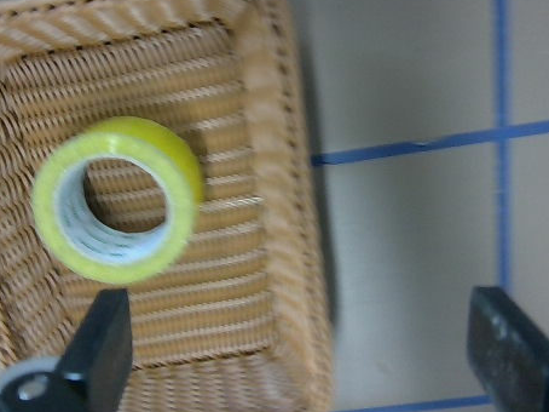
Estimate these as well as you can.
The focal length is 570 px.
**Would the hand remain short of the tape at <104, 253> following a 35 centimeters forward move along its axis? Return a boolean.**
false

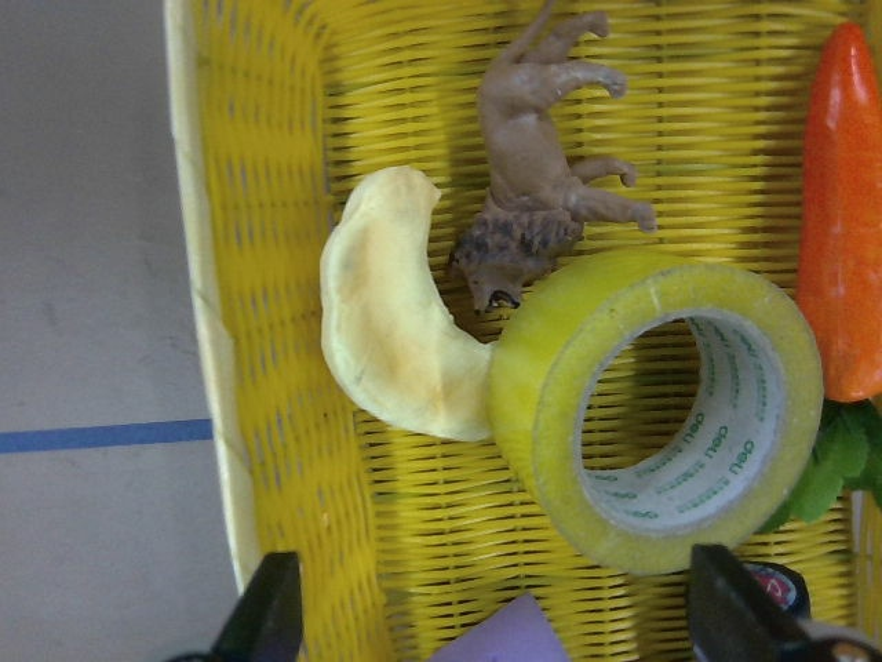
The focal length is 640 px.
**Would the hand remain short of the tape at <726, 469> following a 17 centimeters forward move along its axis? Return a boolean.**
false

